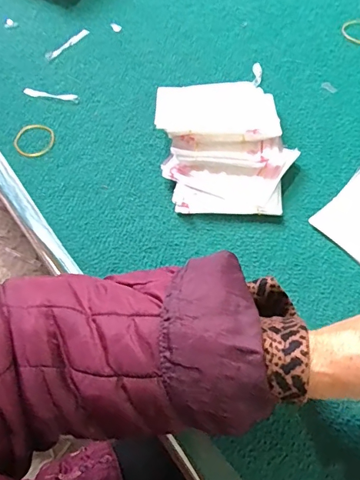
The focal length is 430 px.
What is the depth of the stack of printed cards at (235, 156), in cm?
41.1
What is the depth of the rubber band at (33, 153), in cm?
45.2
